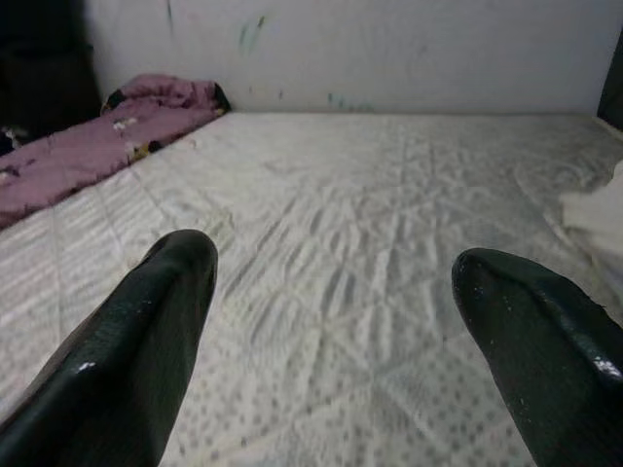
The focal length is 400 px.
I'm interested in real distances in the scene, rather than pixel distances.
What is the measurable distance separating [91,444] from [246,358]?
1.350 ft

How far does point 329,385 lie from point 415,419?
9.1 cm

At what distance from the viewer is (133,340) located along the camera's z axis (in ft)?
0.198

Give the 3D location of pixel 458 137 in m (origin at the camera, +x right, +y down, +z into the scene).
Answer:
(0.403, -0.266, 1.093)

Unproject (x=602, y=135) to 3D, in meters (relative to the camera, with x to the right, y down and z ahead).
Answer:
(0.762, -0.258, 1.036)

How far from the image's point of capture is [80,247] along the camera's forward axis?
2.249ft

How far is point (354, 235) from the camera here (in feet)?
2.194

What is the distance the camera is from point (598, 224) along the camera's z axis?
0.544 m

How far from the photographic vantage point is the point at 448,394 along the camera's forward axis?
0.397 meters

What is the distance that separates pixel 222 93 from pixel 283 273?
1.079 metres

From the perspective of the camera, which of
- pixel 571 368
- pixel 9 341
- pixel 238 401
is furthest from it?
pixel 9 341

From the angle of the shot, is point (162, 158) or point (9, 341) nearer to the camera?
point (9, 341)

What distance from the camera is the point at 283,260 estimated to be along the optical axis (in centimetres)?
61.4

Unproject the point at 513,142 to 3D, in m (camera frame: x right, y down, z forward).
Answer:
(0.527, -0.240, 1.036)

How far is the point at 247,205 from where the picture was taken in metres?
0.789

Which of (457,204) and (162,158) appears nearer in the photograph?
(457,204)

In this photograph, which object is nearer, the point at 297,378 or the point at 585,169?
the point at 297,378

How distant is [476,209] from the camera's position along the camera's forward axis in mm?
731

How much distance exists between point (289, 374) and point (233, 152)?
78.3 centimetres

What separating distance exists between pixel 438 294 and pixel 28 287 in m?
0.604

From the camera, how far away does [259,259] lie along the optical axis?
0.620 m

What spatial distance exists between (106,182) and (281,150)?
1.463ft

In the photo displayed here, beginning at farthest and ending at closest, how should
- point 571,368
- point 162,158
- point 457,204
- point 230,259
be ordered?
1. point 162,158
2. point 457,204
3. point 230,259
4. point 571,368
